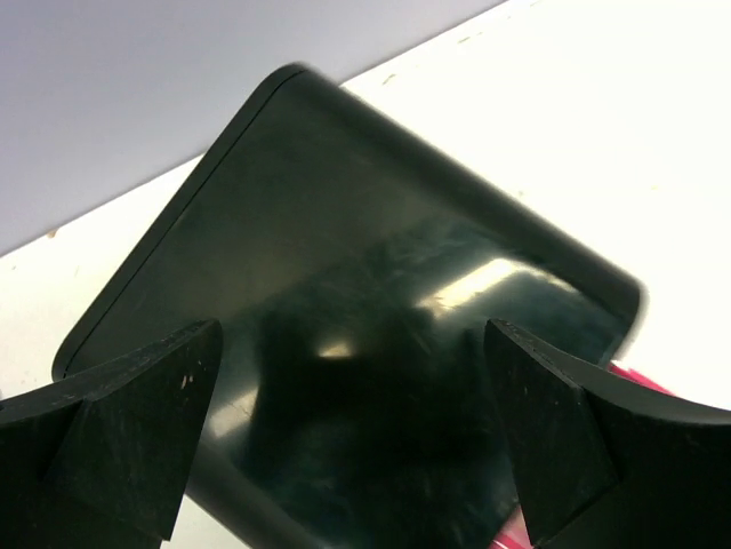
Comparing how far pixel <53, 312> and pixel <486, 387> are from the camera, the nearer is pixel <486, 387>.
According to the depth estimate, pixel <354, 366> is 18 centimeters from the camera.
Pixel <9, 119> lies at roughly 26 centimeters from the camera.
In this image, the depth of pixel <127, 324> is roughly 19 centimeters.
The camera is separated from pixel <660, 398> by 8 centimeters.
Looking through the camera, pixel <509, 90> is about 38 centimeters away.
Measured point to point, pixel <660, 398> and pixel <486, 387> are 10 centimeters apart.
